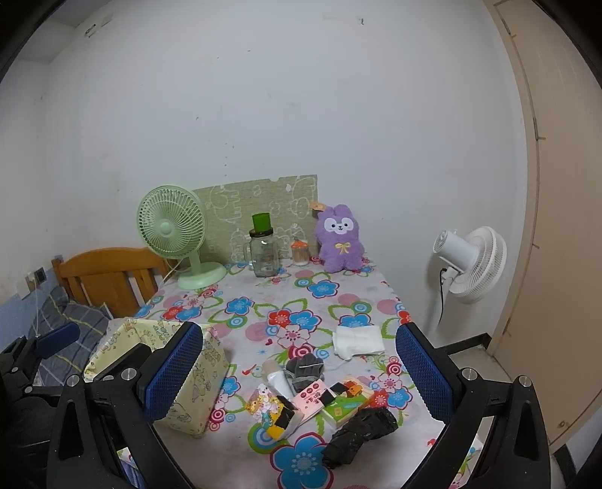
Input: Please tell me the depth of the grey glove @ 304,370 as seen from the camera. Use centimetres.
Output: It's about 31.2 cm away.
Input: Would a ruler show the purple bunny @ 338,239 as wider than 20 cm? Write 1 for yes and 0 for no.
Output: 0
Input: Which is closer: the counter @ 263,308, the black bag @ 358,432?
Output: The black bag is nearer the lens.
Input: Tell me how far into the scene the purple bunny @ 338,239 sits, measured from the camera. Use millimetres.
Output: It's roughly 683 mm from the lens.
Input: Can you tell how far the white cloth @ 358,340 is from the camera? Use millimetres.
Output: Looks like 373 mm.
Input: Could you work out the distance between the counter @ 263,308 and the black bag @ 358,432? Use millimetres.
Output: Just about 380 mm.
